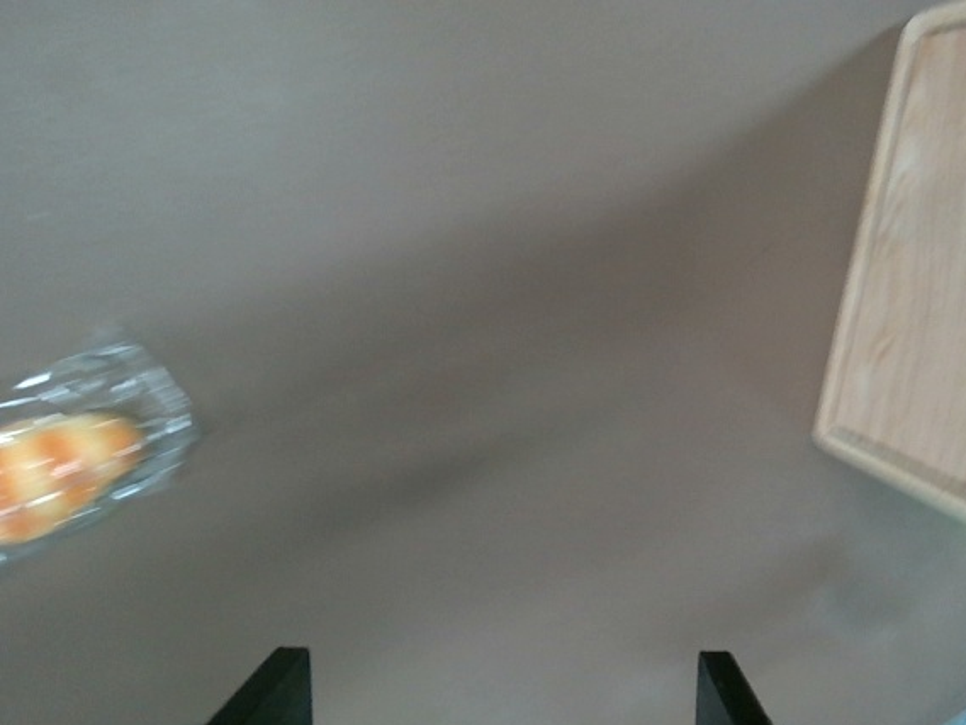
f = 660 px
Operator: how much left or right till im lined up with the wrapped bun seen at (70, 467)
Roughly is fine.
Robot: Left: 25 cm
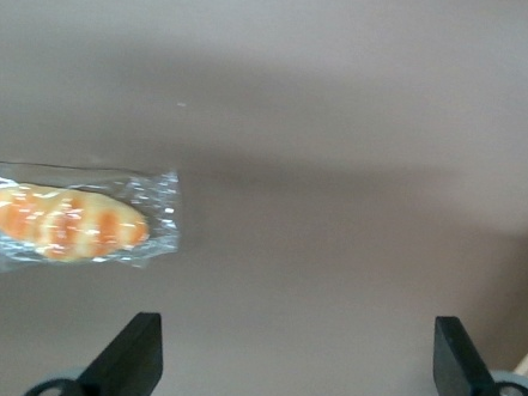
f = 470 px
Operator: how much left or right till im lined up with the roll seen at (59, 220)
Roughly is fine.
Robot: Left: 22 cm
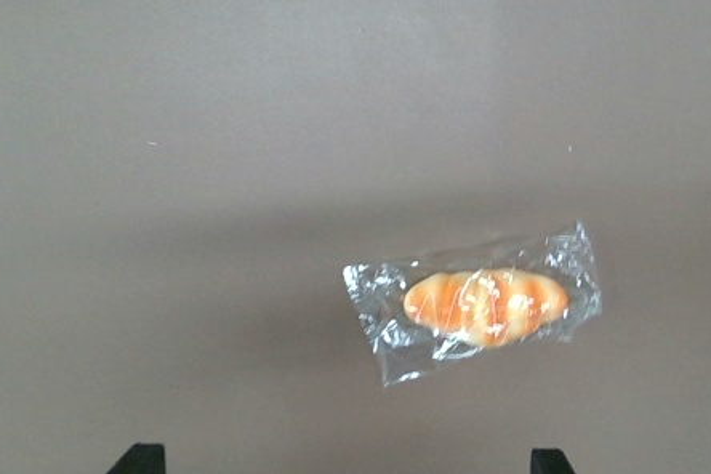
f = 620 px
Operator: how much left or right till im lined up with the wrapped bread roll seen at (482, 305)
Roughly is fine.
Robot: Right: 9 cm
